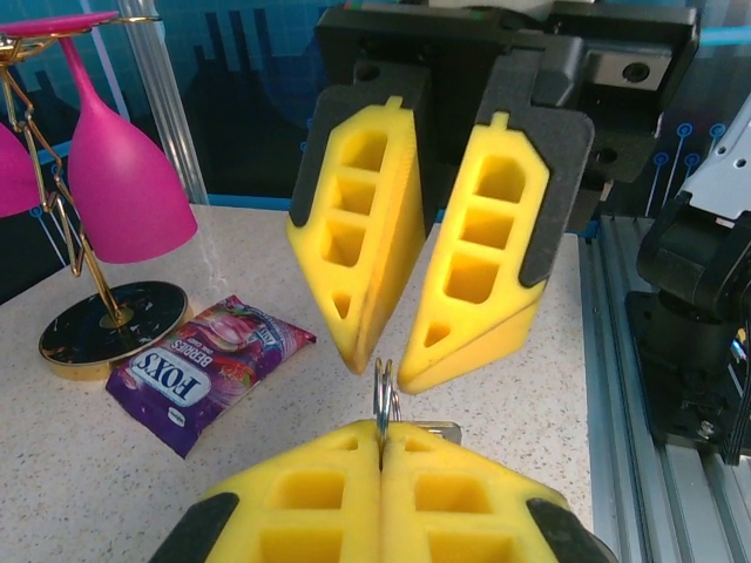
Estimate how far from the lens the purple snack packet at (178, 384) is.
Roughly 40.3 cm from the viewpoint.
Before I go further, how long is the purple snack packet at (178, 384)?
I'd guess 14.9 cm.
